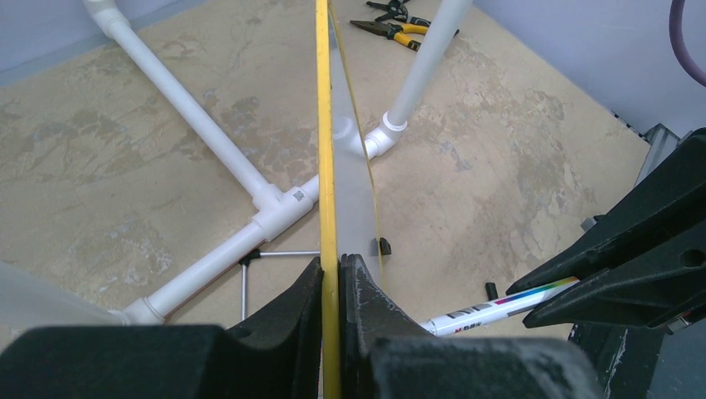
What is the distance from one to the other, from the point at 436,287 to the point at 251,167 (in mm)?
265

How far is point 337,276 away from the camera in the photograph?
0.417 ft

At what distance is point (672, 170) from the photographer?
0.179 m

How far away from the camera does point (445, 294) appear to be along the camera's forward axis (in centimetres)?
43.6

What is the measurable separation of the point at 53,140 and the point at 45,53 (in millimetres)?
138

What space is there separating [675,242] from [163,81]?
49.8 centimetres

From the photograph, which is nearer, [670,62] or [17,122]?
[17,122]

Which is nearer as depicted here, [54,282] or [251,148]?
[54,282]

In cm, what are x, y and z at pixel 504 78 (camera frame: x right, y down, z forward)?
(26.2, -22.4, 64.1)

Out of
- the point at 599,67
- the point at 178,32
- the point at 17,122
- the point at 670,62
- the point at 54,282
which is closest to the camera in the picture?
the point at 54,282

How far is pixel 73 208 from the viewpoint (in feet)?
1.215

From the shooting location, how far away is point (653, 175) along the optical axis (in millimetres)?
185

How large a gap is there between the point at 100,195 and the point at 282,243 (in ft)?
0.661

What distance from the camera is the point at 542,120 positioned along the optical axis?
24.43 inches

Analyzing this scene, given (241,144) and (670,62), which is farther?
(670,62)

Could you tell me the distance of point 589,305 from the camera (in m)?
0.193

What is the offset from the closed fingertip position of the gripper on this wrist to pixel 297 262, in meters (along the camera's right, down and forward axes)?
(-0.061, 0.043, 0.258)

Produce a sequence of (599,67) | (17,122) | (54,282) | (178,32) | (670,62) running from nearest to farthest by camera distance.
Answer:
(54,282)
(17,122)
(178,32)
(670,62)
(599,67)

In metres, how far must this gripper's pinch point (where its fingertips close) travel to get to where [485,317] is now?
0.084

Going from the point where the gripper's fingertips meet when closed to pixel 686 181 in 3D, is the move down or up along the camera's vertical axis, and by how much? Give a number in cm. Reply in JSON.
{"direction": "up", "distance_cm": 3.5}

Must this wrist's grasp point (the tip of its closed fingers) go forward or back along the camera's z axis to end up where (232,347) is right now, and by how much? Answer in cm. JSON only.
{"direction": "back", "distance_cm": 10.7}

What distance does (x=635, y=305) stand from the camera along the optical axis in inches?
8.03

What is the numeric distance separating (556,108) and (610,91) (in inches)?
6.69

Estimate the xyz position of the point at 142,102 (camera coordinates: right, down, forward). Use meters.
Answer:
(-0.268, -0.124, 0.440)

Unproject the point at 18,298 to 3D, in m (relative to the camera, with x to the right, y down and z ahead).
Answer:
(-0.185, 0.052, 0.192)

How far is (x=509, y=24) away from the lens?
29.58 inches

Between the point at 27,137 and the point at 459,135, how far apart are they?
545 mm
